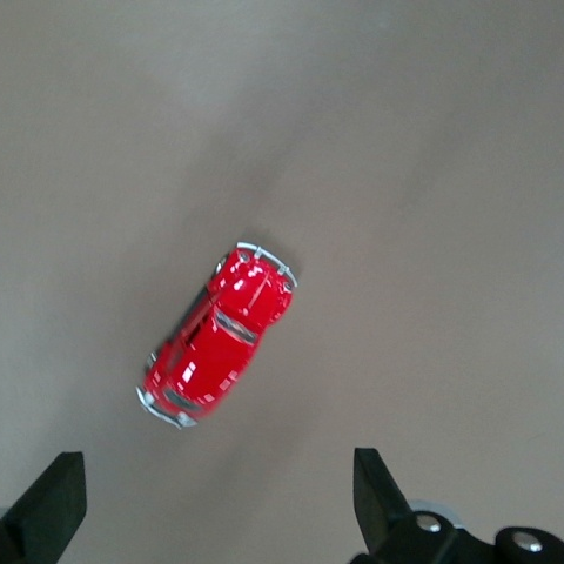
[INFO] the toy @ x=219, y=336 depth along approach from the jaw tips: 0.079 m
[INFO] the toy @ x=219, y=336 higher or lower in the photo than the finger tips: higher
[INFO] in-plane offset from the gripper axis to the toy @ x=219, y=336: left by 0.006 m, up by 0.029 m
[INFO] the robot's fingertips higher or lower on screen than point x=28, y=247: lower
